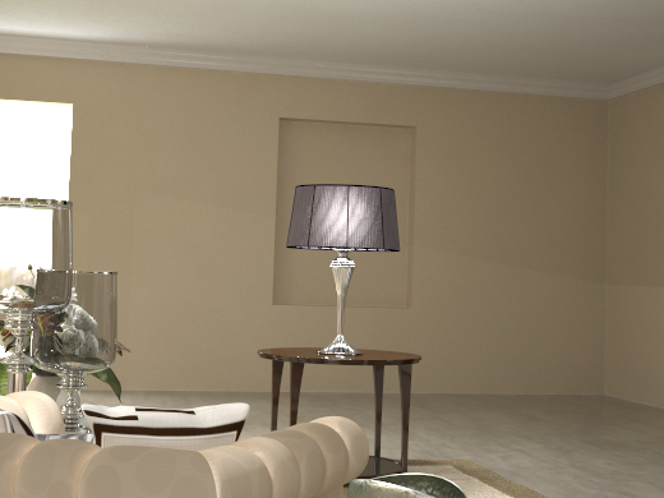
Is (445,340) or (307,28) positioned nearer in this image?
(307,28)

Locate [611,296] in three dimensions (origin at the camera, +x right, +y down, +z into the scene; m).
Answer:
(2.10, 0.36, 8.55)

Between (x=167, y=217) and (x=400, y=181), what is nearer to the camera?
(x=167, y=217)

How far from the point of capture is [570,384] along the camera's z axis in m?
8.54

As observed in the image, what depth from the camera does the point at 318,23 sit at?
271 inches

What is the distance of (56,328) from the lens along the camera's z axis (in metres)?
3.05

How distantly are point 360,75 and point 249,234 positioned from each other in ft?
4.62

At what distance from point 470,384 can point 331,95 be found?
235cm

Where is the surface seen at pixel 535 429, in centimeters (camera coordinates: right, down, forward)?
(115, 101, 644)

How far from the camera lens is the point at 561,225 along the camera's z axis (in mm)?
8544

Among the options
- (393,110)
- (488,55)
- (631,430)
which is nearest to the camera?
(631,430)

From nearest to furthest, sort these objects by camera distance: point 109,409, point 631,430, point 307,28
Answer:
point 109,409 → point 631,430 → point 307,28

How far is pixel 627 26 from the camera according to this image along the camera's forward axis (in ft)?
21.9

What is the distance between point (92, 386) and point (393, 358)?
3741mm

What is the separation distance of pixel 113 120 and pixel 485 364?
3221 millimetres

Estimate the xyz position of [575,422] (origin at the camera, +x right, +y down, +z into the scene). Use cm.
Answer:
(146, 103, 686)

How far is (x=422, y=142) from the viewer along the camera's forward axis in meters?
8.30

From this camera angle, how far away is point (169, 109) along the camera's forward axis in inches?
310

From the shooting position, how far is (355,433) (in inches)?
85.7

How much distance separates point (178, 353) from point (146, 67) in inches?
78.8

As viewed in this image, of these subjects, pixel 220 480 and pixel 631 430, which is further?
pixel 631 430

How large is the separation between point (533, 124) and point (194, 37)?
2.69 metres

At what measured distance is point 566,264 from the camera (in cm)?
855
